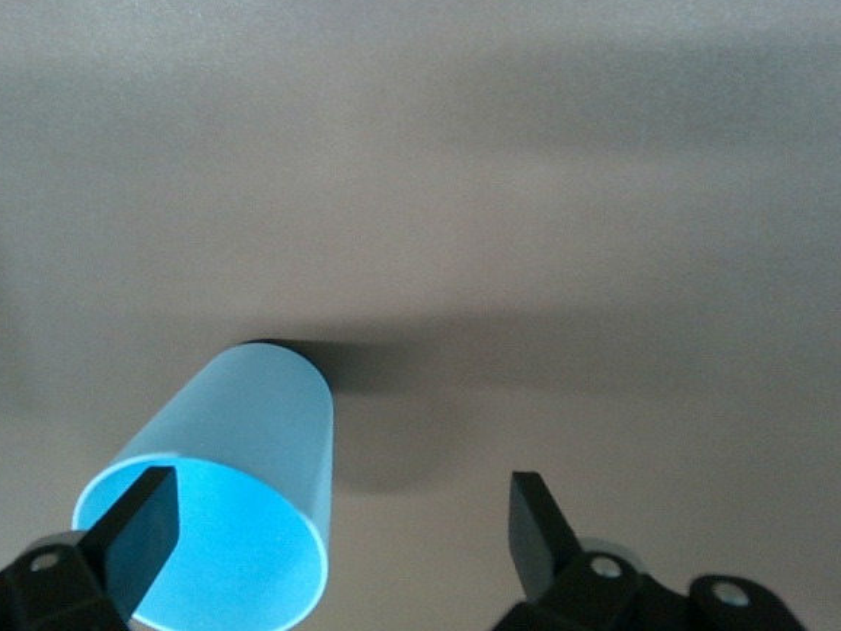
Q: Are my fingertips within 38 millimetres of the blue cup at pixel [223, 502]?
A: no
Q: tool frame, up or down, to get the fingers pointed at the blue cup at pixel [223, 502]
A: down
